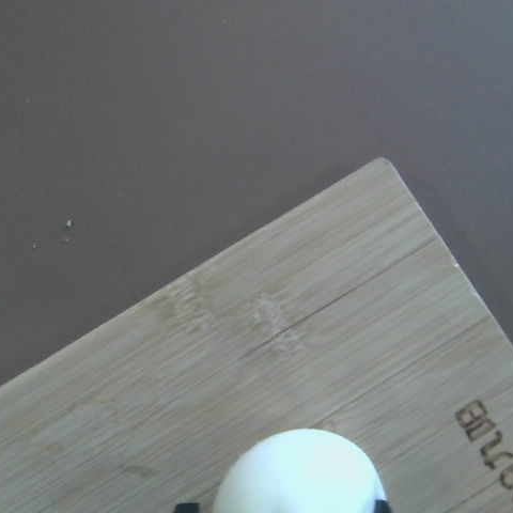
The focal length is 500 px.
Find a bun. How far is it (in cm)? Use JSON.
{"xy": [299, 470], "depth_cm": 14.4}
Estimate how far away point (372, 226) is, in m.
0.170
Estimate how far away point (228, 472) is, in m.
0.158
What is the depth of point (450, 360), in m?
0.164
